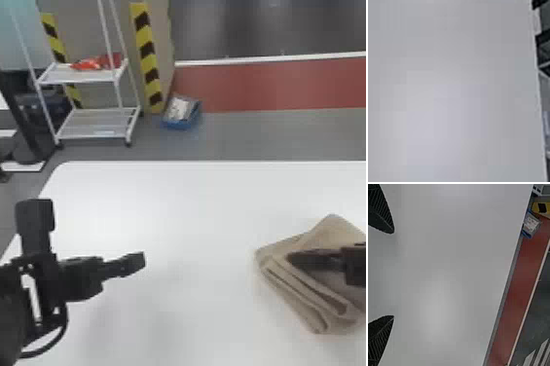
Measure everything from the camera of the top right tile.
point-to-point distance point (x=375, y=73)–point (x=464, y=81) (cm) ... 10.9
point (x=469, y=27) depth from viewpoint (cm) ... 41.3
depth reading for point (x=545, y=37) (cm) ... 224.9
